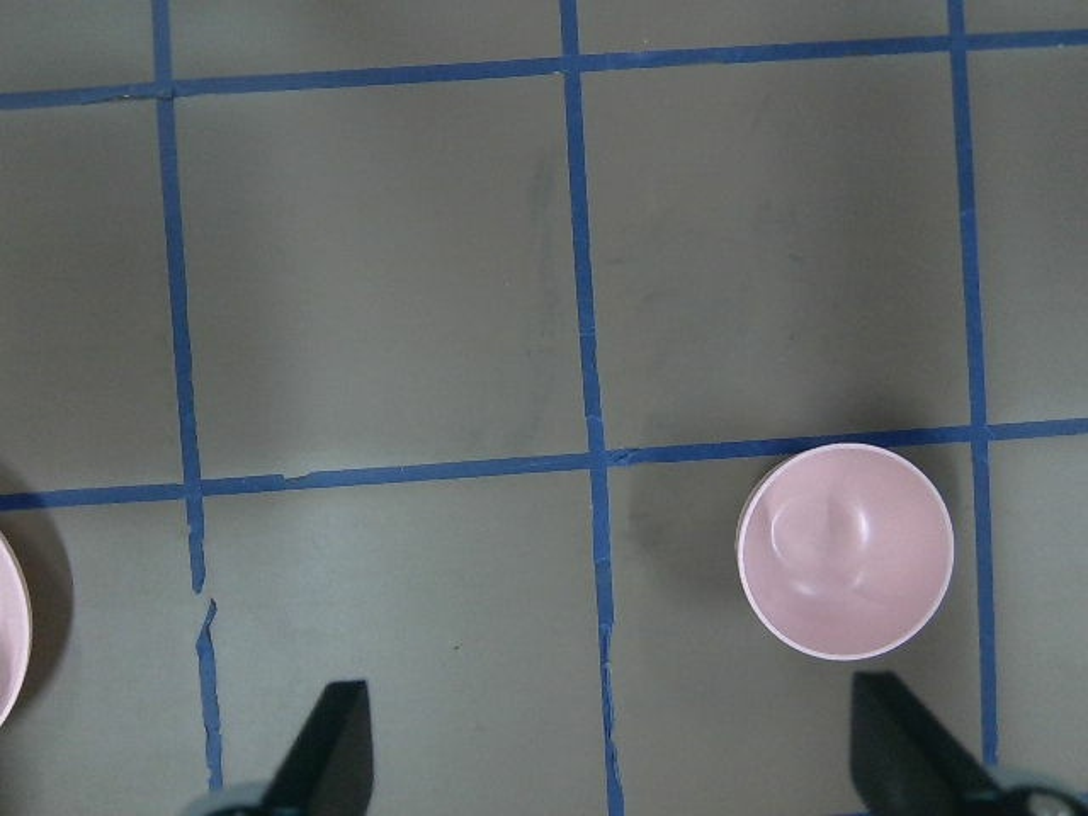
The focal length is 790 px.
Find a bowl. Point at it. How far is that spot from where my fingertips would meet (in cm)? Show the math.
Where the fingertips would meet: pixel (606, 694), depth ~ 16.0 cm
Bowl: pixel (844, 531), depth ~ 47.6 cm
Ahead = object depth - fingertip depth = 47.6 - 16.0 = 31.6 cm
Right of the fingertips ~ 16.7 cm
Down from the fingertips ~ 1.5 cm
Total distance = sqrt(ahead**2 + right**2 + down**2) = sqrt(31.6**2 + 16.7**2 + 1.5**2) = 35.8 cm
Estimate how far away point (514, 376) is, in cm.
47.1
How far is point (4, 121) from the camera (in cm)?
45.6
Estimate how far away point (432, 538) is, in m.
0.47
